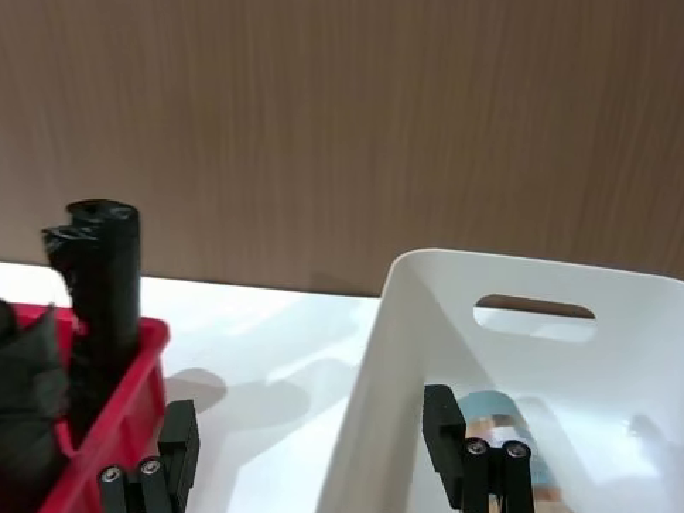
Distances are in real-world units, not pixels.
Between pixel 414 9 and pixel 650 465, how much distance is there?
1.163 feet

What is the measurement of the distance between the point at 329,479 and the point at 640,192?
14.43 inches

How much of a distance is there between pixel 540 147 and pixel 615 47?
87mm

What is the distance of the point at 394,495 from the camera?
1.183 ft

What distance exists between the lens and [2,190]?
54.2cm

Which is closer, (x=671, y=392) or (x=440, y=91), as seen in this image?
(x=671, y=392)

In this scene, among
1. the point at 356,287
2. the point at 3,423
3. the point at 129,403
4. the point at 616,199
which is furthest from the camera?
the point at 356,287

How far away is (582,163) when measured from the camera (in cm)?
45.9

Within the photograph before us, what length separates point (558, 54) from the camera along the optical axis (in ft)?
1.38

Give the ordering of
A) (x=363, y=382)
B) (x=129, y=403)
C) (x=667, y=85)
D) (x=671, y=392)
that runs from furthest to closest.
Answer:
(x=667, y=85) > (x=671, y=392) > (x=129, y=403) > (x=363, y=382)

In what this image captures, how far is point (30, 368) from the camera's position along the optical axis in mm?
235

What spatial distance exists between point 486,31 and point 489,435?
0.937 feet

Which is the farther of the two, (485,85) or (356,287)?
(356,287)

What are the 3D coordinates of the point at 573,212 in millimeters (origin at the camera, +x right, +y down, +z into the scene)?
(193, -37, 481)

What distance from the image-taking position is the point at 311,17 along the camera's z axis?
42.6cm

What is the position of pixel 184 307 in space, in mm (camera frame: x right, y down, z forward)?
(-153, 49, 531)

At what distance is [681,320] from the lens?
1.210 ft

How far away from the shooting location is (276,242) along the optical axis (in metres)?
0.53

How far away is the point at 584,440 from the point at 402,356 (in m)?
0.14

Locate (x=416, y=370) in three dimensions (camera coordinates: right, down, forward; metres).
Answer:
(0.055, 0.086, 0.426)

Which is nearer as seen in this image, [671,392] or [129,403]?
[129,403]

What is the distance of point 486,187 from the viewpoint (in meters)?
0.48

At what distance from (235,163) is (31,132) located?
20.3 centimetres
